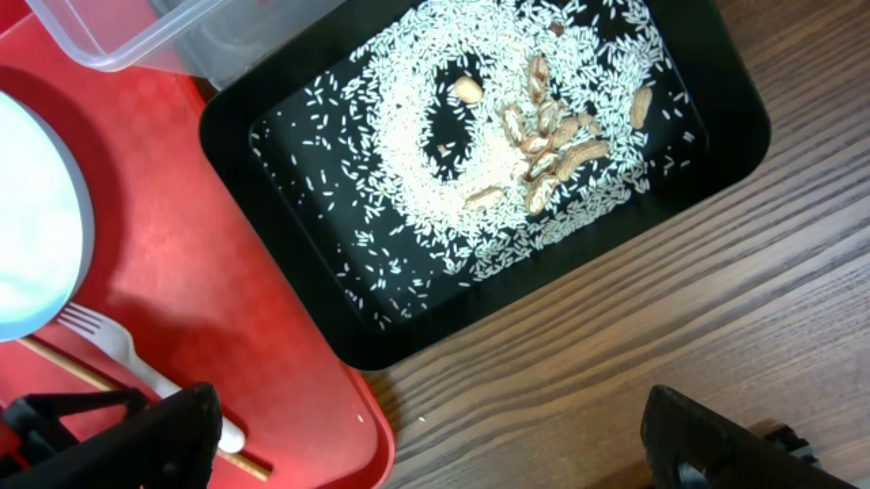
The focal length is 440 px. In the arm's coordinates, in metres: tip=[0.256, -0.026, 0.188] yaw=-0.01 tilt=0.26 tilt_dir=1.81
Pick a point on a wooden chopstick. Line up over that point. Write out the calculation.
Wooden chopstick: pixel (59, 359)
Where the gripper would land: (452, 245)
Offset right in the picture: about -0.298 m
Offset up in the picture: about -0.094 m
Picture right, in the arm's axes = (cos(yaw), sin(yaw)) = (cos(-0.01), sin(-0.01)) = (1.000, -0.010)
Picture up, in the arm's axes = (-sin(yaw), cos(yaw)) = (0.010, 1.000)
Move = offset right * picture right + offset up * picture up = -0.298 * (1.000, -0.010) + (-0.094) * (0.010, 1.000) = (-0.299, -0.091) m
New position = tip + move = (0.256, -0.026) + (-0.299, -0.091) = (-0.043, -0.117) m
Distance to move = sqrt((-0.299)^2 + (-0.091)^2) = 0.313 m
Already lined up (within 0.02 m)? 0.313 >= 0.02, so no
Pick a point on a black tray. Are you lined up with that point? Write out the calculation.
Black tray: pixel (729, 122)
Where the gripper would land: (452, 245)
Offset right in the picture: about 0.154 m
Offset up in the picture: about 0.076 m
Picture right, in the arm's axes = (cos(yaw), sin(yaw)) = (cos(-0.01), sin(-0.01)) = (1.000, -0.010)
Picture up, in the arm's axes = (-sin(yaw), cos(yaw)) = (0.010, 1.000)
Move = offset right * picture right + offset up * picture up = 0.154 * (1.000, -0.010) + 0.076 * (0.010, 1.000) = (0.155, 0.074) m
New position = tip + move = (0.256, -0.026) + (0.155, 0.074) = (0.411, 0.048) m
Distance to move = sqrt(0.155^2 + 0.074^2) = 0.172 m
Lined up (within 0.02 m)? 0.172 >= 0.02, so no
